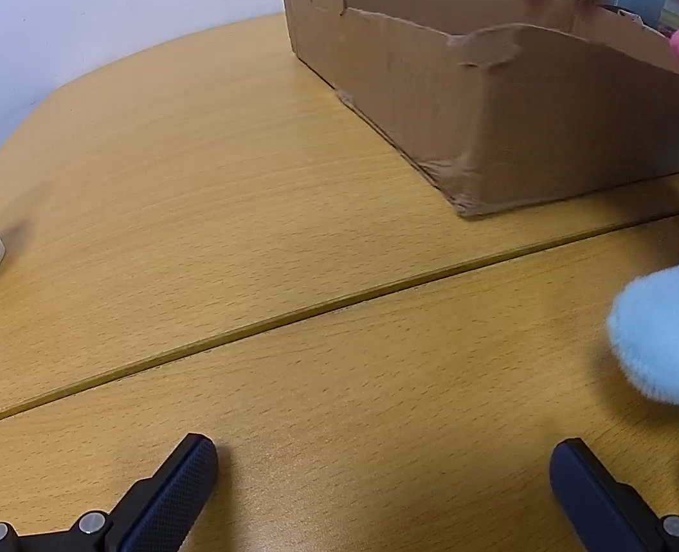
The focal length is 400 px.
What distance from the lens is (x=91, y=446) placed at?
0.140 meters

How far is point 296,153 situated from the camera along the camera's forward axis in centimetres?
27.1

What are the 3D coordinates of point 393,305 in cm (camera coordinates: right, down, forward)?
(2.4, 1.3, 17.7)

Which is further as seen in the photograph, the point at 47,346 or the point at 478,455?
the point at 47,346

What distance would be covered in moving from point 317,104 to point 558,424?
0.994 ft

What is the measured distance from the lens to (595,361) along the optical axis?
0.482 ft

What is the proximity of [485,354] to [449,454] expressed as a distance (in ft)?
0.153

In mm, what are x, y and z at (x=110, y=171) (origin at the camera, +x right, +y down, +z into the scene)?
(-201, -95, 297)

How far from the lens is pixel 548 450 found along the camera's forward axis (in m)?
0.125

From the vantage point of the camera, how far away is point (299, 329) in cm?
17.3

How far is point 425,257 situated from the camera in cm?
19.5

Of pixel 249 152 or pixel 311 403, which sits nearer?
pixel 311 403

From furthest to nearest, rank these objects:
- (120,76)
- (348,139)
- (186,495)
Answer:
(120,76) > (348,139) > (186,495)

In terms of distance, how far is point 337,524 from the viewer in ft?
0.385

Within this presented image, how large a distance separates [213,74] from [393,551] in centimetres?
50.5

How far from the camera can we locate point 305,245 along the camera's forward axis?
0.208 m

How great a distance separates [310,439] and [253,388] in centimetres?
3.2

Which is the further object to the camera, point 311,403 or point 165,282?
point 165,282

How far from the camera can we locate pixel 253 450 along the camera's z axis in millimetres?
138

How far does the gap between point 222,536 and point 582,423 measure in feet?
0.479

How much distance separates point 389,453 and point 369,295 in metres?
0.074

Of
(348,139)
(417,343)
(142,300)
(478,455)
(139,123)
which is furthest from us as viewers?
(139,123)

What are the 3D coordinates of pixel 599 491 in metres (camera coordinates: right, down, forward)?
(0.064, 0.053, 0.072)
